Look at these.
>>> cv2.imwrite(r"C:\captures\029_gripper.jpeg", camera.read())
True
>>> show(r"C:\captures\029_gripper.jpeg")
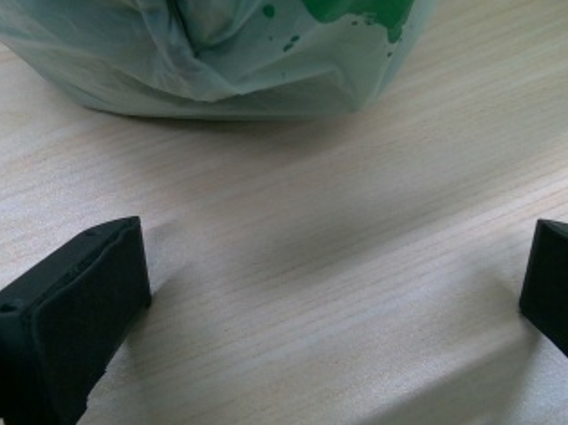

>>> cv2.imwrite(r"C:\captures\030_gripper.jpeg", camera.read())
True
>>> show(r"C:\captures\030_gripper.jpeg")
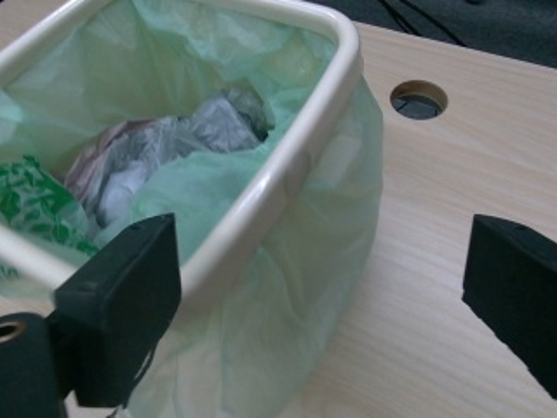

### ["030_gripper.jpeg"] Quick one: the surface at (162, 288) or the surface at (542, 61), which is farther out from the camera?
surface at (542, 61)

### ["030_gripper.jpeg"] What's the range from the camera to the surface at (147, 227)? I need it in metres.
0.086

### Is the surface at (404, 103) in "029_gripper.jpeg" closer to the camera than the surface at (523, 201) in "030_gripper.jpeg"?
yes

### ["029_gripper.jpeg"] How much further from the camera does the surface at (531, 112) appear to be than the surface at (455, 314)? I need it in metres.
0.027

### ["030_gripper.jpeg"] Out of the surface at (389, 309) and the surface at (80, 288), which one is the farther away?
surface at (389, 309)

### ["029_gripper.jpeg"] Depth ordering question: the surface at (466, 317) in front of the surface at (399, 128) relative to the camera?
yes

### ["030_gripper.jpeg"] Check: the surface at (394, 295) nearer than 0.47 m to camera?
yes

